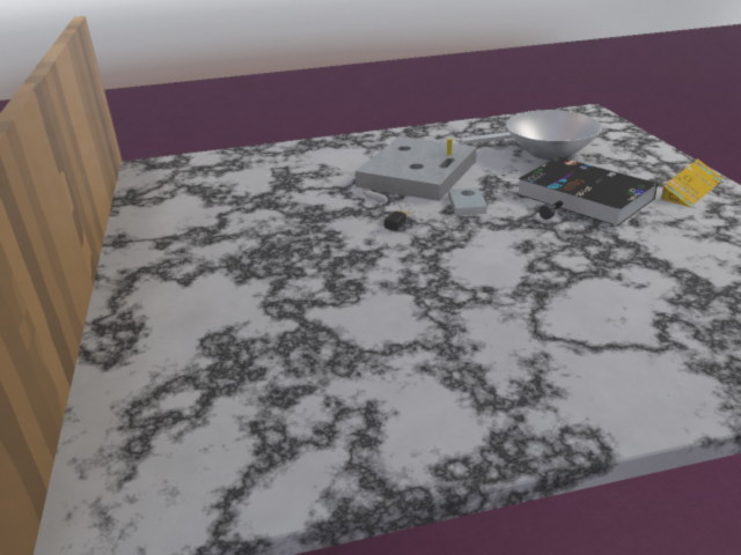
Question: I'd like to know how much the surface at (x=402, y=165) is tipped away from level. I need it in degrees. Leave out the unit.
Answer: 0

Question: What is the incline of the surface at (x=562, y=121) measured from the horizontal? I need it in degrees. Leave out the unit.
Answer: 52

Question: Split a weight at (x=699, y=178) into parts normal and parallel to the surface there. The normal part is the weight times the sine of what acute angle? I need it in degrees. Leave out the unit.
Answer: 64

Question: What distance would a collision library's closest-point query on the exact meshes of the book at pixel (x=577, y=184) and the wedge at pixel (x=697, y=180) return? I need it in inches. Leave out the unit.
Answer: 0.3

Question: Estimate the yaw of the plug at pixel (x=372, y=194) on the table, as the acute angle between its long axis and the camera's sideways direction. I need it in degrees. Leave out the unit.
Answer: 42

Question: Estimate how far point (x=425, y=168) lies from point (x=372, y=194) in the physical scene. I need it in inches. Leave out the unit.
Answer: 4.4

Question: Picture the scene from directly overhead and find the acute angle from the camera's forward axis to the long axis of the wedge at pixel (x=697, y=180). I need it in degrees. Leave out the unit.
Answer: 45

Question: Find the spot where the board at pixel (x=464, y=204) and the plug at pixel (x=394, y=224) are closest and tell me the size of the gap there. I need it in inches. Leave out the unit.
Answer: 2.9

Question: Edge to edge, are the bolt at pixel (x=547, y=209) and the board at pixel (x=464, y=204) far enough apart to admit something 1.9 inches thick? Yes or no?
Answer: Yes

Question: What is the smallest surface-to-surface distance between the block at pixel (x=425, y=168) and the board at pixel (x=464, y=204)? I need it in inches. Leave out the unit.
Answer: 0.3

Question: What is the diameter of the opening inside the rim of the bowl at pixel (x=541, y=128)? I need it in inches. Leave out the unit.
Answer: 6.7

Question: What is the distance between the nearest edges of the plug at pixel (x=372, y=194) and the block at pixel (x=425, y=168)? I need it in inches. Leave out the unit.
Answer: 0.9

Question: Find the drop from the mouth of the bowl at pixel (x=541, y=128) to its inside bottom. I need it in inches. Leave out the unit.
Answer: 2.1

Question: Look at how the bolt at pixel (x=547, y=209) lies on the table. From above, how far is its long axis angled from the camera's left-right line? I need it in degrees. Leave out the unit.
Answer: 45

